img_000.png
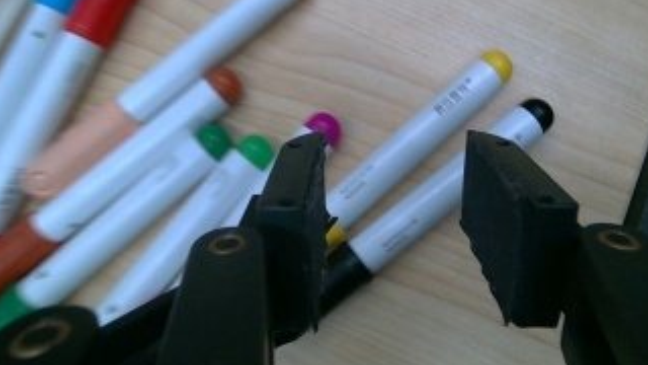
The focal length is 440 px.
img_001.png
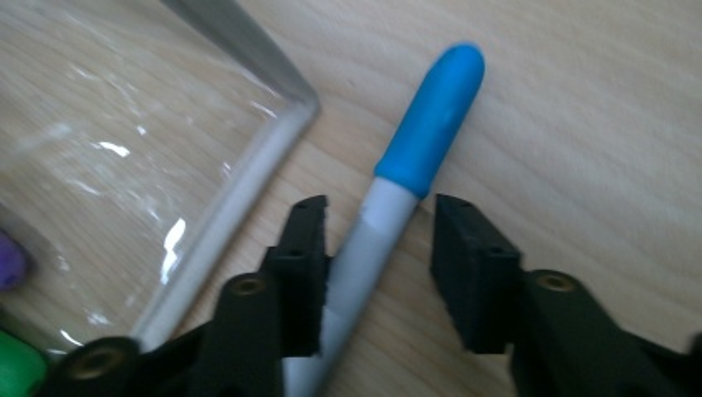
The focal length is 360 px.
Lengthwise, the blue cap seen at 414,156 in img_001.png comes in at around five centimetres.
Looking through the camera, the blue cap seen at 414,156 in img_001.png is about ten centimetres away.
